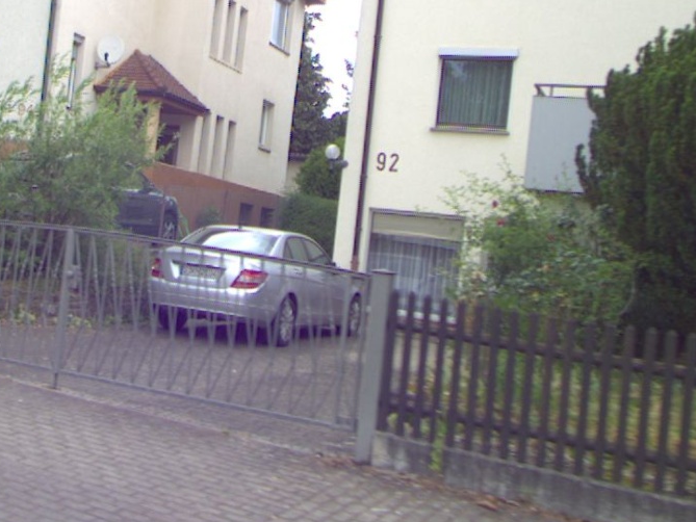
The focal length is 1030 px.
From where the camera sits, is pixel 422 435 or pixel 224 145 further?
pixel 224 145

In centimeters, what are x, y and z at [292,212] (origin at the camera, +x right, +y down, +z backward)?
(-128, -103, -2277)

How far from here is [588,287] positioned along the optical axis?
10.3 meters

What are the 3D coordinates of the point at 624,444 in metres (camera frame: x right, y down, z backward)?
(1.58, 1.03, -6.51)

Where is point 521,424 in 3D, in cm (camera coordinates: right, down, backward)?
(104, 98, -676)

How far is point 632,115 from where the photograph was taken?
10.5m

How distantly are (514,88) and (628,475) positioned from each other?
11447 mm

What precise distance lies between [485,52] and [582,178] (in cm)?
453

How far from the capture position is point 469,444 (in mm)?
6906

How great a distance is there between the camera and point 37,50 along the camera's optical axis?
19971mm

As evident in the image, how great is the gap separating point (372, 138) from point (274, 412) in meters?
10.9

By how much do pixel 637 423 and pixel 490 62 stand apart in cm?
1086

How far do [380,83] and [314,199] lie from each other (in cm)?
563

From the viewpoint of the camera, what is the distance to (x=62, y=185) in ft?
38.5

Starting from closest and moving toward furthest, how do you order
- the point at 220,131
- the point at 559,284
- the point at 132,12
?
the point at 559,284, the point at 132,12, the point at 220,131

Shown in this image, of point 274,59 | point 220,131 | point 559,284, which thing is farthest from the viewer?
point 274,59

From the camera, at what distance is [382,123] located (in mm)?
17924

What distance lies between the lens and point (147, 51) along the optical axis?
76.8 ft

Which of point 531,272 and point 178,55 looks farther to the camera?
point 178,55

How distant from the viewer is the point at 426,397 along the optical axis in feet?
23.0

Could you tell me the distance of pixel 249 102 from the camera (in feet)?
85.3

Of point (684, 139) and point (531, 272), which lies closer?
point (684, 139)

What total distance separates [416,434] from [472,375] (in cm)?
106
